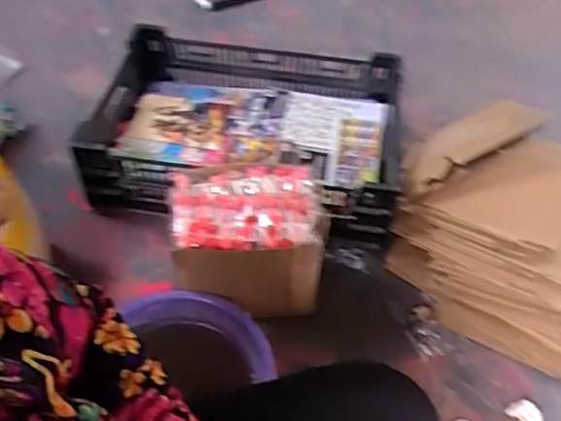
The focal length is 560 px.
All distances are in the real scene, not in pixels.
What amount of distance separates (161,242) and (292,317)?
0.303 metres

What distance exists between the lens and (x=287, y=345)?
3.324 feet

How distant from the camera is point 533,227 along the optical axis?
0.897 metres

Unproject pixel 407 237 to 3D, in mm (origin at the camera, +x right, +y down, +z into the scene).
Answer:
(236, 50, 1040)

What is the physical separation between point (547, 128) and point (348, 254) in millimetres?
649

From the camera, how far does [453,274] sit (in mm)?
969

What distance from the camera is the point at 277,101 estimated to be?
1.301 meters

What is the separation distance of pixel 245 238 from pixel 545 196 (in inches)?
19.15

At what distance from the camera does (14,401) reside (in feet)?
0.765

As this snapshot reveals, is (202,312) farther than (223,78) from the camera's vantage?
No

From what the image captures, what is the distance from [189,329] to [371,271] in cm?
36.4

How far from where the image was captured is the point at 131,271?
1076 mm

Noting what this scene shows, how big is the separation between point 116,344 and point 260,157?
820 millimetres

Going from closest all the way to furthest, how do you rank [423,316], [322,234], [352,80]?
[322,234] → [423,316] → [352,80]

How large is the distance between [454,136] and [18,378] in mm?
981

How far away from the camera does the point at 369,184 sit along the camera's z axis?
3.271 ft

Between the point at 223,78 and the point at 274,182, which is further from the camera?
the point at 223,78

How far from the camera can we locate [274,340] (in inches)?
40.13

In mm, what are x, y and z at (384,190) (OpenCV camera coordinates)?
(185, -35, 993)

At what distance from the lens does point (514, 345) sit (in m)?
0.952

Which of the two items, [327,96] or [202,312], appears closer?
[202,312]

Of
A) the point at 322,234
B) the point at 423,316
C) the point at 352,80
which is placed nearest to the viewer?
the point at 322,234

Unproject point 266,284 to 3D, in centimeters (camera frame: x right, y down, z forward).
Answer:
(-2.3, 12.1, 91.2)
